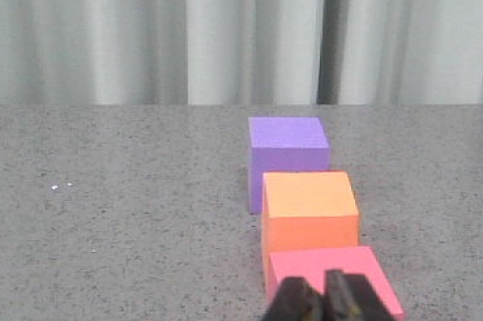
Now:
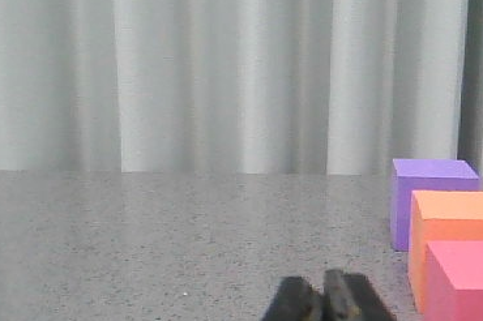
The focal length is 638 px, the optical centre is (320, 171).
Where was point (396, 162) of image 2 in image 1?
[251, 122]
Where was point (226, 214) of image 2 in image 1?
[79, 169]
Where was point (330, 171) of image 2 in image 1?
[191, 100]
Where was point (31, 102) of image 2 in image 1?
out of view
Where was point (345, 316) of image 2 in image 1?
on the gripper
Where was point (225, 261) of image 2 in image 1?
[78, 238]
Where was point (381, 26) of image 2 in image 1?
out of view
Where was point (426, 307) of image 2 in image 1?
hidden
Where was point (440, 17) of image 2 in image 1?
out of view
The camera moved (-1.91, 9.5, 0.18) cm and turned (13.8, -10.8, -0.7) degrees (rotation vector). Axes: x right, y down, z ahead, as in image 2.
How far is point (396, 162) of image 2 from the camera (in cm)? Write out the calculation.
Same point in image 1: (251, 122)
Lens distortion: small
Without the rotation = (251, 122) rotated by (-13.8, 10.8, 0.7) degrees = (372, 277)
Disparity in y = 277 - 162 = 115 px
Pixels from centre = 277 - 171 = 106 px
Depth = (focal length * move down - pixels from centre * move ahead) / disparity = (638 * 9.5 - 106 * 0.18) / 115 = (6061 - 19.08) / 115 = 6041.92 / 115 = 52.5 cm
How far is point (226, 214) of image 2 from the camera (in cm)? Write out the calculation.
Same point in image 1: (79, 169)
Lens distortion: small
Without the rotation = (79, 169) rotated by (-13.8, 10.8, 0.7) degrees = (204, 320)
Disparity in y = 320 - 214 = 106 px
Pixels from centre = 320 - 171 = 149 px
Depth = (focal length * move down - pixels from centre * move ahead) / disparity = (638 * 9.5 - 149 * 0.18) / 106 = (6061 - 26.82) / 106 = 6034.18 / 106 = 56.9 cm
